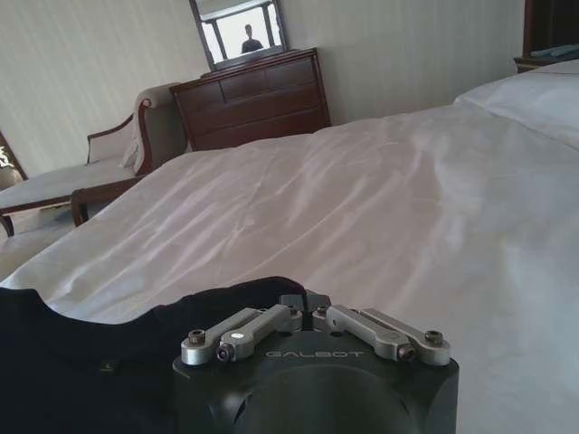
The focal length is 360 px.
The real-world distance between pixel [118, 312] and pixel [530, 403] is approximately 0.491 m.
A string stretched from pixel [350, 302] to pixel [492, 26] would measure 3.106 m.
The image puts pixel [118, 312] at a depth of 0.507 m.
